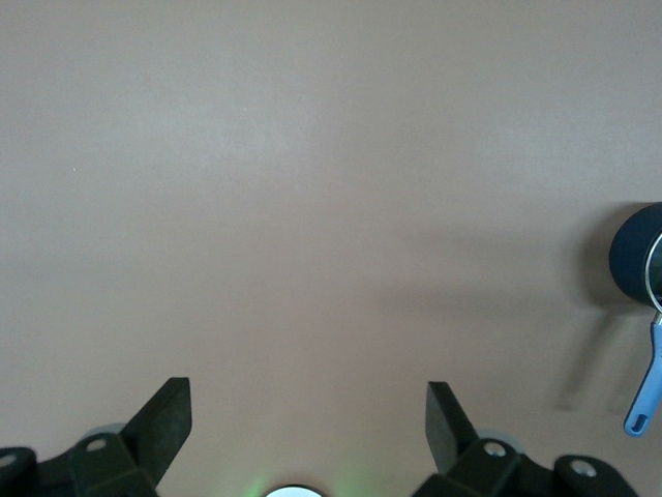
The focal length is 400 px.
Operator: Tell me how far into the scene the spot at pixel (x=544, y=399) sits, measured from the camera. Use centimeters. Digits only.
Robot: 65.9
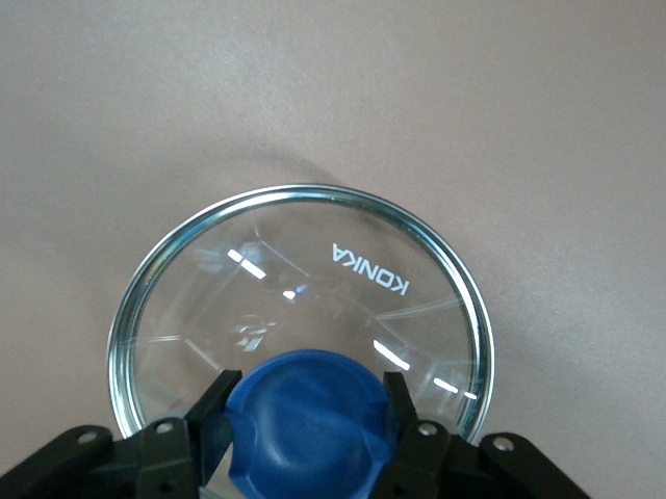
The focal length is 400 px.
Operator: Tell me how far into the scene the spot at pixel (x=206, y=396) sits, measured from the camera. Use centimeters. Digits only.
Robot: 13.5
